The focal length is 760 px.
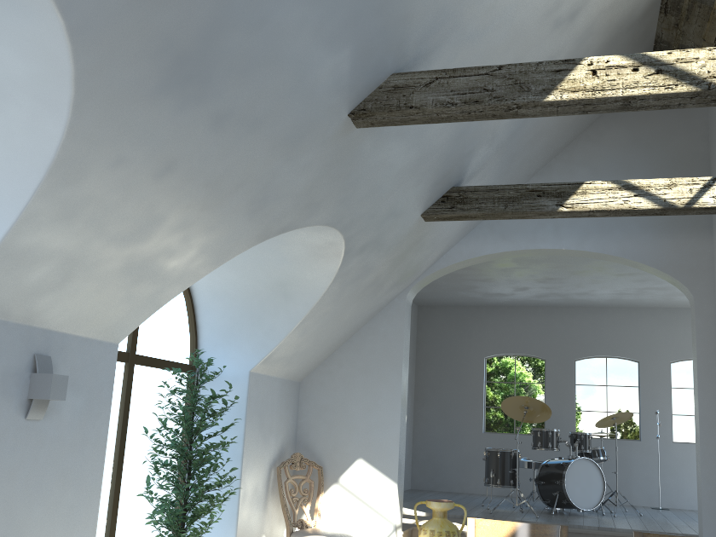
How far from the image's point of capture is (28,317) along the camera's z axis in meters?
3.76

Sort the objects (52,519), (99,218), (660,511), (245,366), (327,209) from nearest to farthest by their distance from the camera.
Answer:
1. (99,218)
2. (52,519)
3. (327,209)
4. (245,366)
5. (660,511)

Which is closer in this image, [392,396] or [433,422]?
[392,396]

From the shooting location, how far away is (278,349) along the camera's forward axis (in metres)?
6.31

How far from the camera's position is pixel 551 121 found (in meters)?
6.35

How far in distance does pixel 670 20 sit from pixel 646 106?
2653 mm

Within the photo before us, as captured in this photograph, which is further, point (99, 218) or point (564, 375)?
point (564, 375)

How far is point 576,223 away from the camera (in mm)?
6947

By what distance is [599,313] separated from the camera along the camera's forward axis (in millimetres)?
11688

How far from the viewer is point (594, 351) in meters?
11.6

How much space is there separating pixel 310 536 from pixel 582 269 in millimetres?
4810

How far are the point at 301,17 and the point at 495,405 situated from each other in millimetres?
9500

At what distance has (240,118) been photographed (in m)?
3.64

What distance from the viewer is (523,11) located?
4609 millimetres

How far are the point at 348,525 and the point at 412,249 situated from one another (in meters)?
2.63

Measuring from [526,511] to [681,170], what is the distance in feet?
15.4

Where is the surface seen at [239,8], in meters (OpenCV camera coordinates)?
(-0.48, -1.05, 3.09)

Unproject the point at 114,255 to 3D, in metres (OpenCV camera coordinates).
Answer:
(-1.22, -0.07, 3.82)

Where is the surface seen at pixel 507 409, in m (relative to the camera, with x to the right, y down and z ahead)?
(1.88, 1.77, 9.44)

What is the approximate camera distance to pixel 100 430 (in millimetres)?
4351

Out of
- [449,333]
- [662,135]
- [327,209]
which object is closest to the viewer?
[327,209]

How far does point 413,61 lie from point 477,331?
27.5 ft

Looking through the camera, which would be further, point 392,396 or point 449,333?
point 449,333
